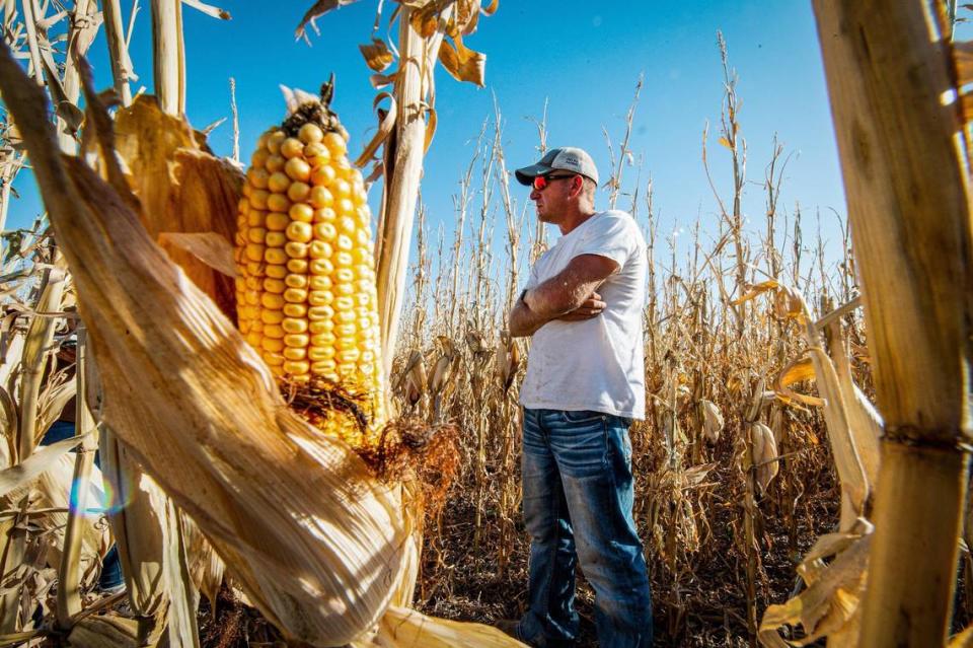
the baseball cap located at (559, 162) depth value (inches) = 76.9
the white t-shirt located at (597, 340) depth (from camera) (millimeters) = 1704
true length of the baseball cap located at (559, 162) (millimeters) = 279
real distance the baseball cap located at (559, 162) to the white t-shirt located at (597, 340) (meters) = 0.661
